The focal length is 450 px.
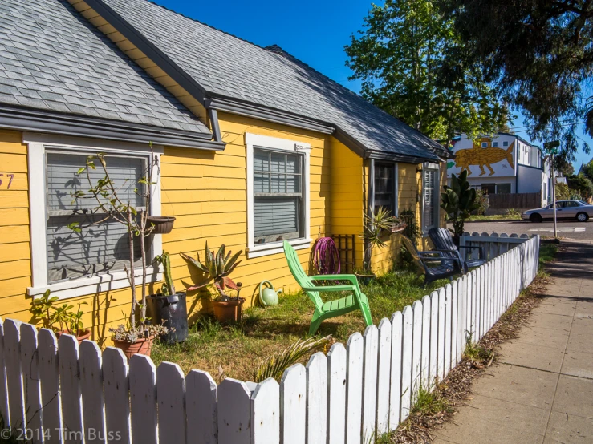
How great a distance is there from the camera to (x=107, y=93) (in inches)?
216

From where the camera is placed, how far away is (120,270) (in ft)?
17.4

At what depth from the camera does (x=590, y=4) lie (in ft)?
35.9

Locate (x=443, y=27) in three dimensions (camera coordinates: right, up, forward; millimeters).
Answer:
(6489, 8599, 19922)

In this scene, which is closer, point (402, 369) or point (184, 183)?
point (402, 369)

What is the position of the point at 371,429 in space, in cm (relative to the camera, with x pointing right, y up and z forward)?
(51, -142, 306)

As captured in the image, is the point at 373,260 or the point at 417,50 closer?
the point at 373,260

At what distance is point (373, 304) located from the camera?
6.86 m

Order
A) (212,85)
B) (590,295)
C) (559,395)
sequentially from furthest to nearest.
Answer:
(590,295), (212,85), (559,395)

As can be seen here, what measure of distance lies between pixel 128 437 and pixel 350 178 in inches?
279

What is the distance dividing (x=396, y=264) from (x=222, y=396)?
28.2 feet

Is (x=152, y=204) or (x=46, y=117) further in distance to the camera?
(x=152, y=204)

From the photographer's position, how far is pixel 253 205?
7172 millimetres

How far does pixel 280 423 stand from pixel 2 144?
3.65 m

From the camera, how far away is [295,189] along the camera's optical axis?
27.2ft

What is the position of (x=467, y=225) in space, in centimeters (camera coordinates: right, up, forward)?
(996, -21, 2627)

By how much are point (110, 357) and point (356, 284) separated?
11.0 feet

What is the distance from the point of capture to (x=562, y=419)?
347cm

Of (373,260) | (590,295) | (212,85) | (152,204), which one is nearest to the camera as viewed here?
(152,204)

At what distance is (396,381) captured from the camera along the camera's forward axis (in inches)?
132

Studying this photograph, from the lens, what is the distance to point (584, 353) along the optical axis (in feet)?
16.1

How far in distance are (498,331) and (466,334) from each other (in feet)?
3.75

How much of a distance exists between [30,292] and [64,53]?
3267 mm
